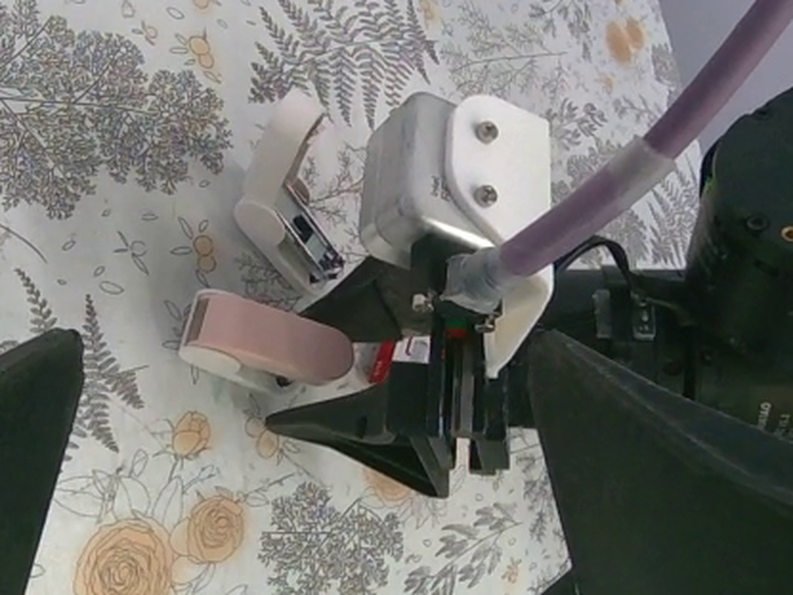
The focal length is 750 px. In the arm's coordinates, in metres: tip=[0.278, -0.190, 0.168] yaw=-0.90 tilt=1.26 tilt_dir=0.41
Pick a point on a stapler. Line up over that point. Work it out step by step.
Stapler: at (274, 217)
Where the gripper would land: (24, 399)
Gap right in the image ≈ 0.089 m
Gap up in the image ≈ 0.082 m
Image right, in the arm's axes = (cos(yaw), sin(yaw)) = (cos(-0.90), sin(-0.90)) = (0.622, -0.783)
Image up, in the arm's axes = (-sin(yaw), cos(yaw)) = (0.783, 0.622)
Move = gap right * image right + gap up * image up = 0.089 * (0.622, -0.783) + 0.082 * (0.783, 0.622) = (0.120, -0.019) m
Target = tip + move = (0.278, -0.190) + (0.120, -0.019) = (0.398, -0.209) m
Distance to move = sqrt(0.120^2 + (-0.019)^2) = 0.121 m
Lined up before the move (within 0.02 m)? 0.121 >= 0.02, so no
